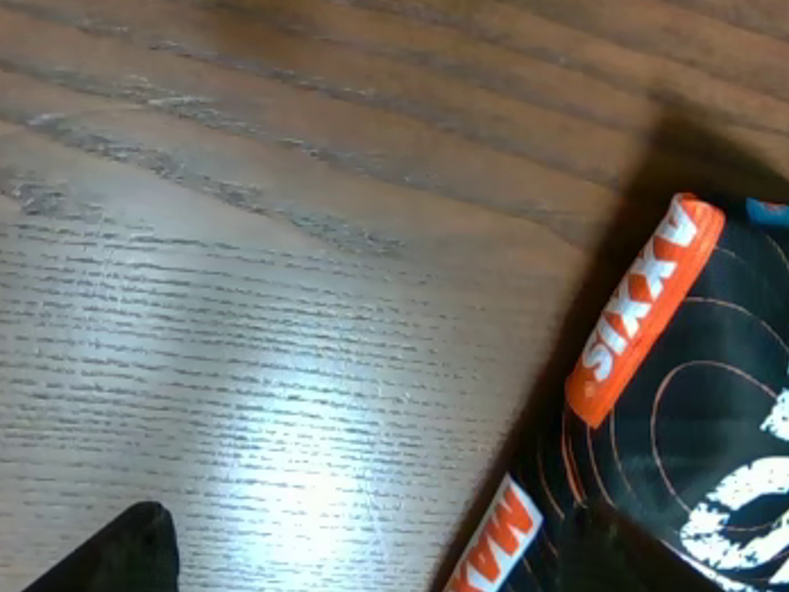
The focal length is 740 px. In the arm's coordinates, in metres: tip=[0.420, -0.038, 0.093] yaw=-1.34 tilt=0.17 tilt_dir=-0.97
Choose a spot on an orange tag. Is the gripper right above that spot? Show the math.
Orange tag: pixel (669, 264)
Where the gripper would land: (306, 258)
Gap right in the picture ~ 0.083 m
Gap up in the picture ~ 0.005 m
Picture right, in the arm's axes = (cos(yaw), sin(yaw)) = (cos(-1.34), sin(-1.34)) = (0.229, -0.973)
Picture up, in the arm's axes = (-sin(yaw), cos(yaw)) = (0.973, 0.229)
Move = gap right * picture right + gap up * picture up = 0.083 * (0.229, -0.973) + 0.005 * (0.973, 0.229) = (0.024, -0.080) m
New position = tip + move = (0.420, -0.038) + (0.024, -0.080) = (0.444, -0.118) m
Distance to move = sqrt(0.024**2 + (-0.080)**2) = 0.084 m
Lined up (within 0.02 m)? 0.084 >= 0.02, so no
